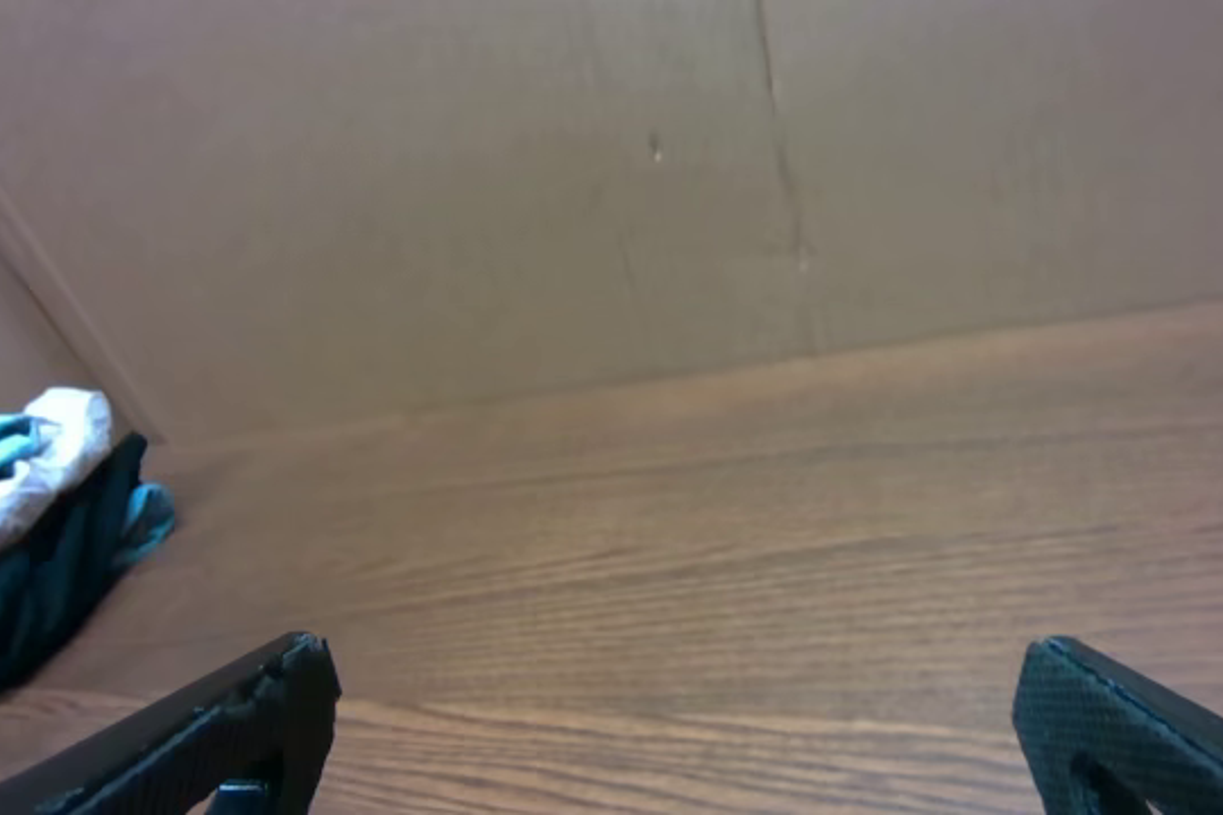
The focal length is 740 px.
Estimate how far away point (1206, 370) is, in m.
0.459
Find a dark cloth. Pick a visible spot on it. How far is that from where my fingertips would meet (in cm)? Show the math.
Where the fingertips would meet: at (673, 674), depth: about 9.5 cm
Dark cloth: at (30, 598), depth: about 51.2 cm
Ahead = object depth - fingertip depth = 51.2 - 9.5 = 41.7 cm
Right of the fingertips: about -45.4 cm
Down from the fingertips: about 10.2 cm
Total distance = sqrt(ahead^2 + right^2 + down^2) = sqrt(41.7^2 + (-45.4)^2 + 10.2^2) = 62.5 cm
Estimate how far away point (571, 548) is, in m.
0.467
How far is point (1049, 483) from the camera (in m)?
0.401
